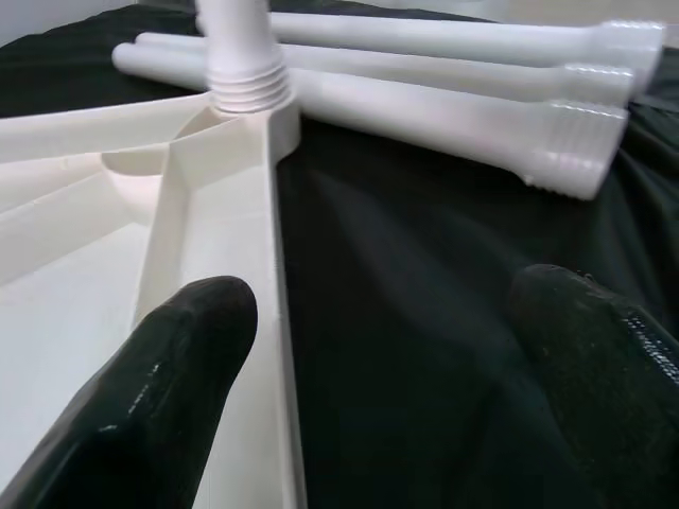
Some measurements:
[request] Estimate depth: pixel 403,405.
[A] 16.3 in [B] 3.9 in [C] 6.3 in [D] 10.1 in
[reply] C
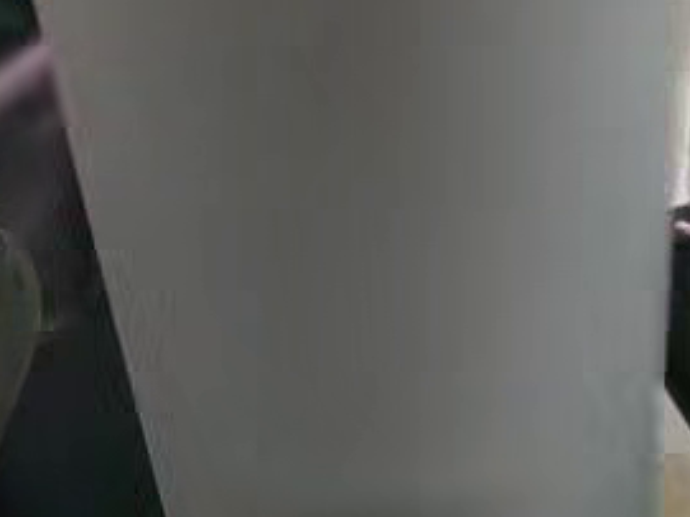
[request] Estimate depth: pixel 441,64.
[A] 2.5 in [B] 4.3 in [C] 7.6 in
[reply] A
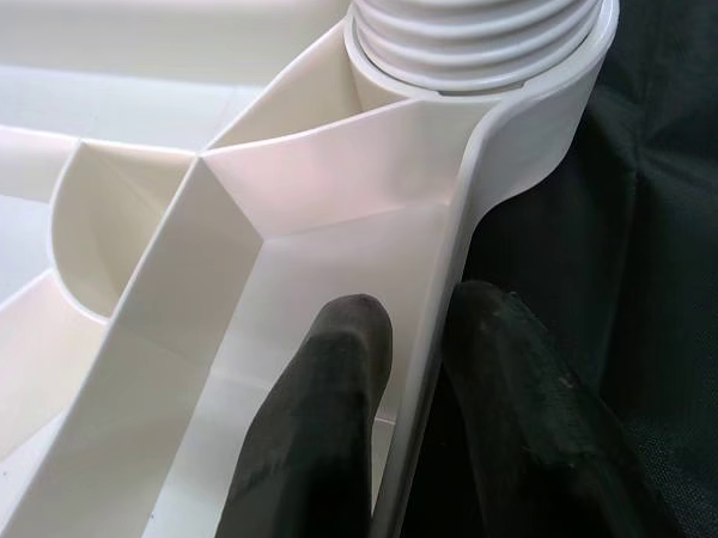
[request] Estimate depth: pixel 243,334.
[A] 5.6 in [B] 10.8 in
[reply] A
